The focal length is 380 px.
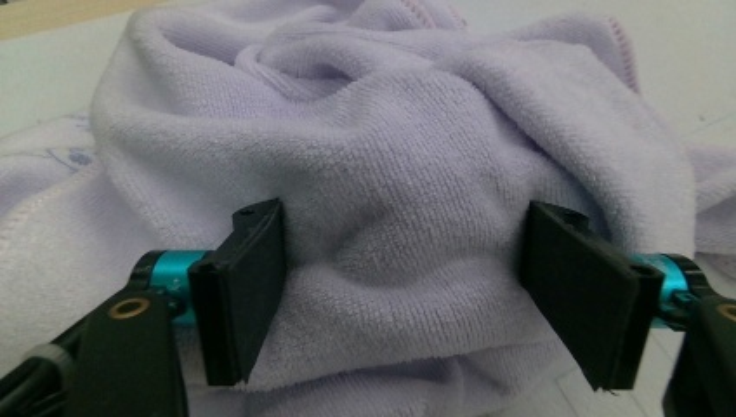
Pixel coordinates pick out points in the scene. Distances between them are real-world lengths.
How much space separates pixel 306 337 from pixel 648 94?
0.204 m

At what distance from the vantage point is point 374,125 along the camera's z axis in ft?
0.266

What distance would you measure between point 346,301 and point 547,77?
7.5 centimetres

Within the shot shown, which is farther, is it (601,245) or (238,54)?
(238,54)

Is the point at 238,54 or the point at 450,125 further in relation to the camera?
the point at 238,54

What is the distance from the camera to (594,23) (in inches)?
5.41

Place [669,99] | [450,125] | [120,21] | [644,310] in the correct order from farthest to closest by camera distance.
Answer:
[120,21]
[669,99]
[450,125]
[644,310]

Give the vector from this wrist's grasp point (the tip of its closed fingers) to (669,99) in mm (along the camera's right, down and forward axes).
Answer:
(140, -62, 73)

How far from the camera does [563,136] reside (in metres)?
0.085

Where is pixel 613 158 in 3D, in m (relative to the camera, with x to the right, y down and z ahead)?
(0.056, -0.011, 0.086)

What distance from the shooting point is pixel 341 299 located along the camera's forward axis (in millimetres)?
86

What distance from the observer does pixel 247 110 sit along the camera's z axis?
0.345 feet

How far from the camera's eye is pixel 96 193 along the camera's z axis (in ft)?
0.327

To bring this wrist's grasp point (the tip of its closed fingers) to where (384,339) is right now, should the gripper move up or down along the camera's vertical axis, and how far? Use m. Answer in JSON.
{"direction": "down", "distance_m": 0.022}

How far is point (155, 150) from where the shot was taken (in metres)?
0.091

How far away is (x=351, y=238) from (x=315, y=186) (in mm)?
15

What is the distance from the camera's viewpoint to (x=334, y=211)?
3.32 inches

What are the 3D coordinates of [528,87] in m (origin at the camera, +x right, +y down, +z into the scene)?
(0.037, -0.028, 0.087)

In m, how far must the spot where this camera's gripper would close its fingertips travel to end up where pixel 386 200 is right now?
0.035

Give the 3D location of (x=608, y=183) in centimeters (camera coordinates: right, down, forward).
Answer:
(5.4, -0.6, 8.5)

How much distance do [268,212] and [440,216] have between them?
38 mm

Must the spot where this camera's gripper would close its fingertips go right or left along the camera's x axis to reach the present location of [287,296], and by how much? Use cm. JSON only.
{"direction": "left", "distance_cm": 2.9}

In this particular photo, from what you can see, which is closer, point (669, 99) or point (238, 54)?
point (238, 54)

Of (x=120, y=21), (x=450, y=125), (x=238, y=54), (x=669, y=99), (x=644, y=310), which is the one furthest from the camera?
(x=120, y=21)

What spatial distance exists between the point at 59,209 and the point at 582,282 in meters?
0.123

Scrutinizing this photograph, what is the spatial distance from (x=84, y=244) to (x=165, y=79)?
0.048 meters

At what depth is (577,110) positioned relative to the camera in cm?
9.1
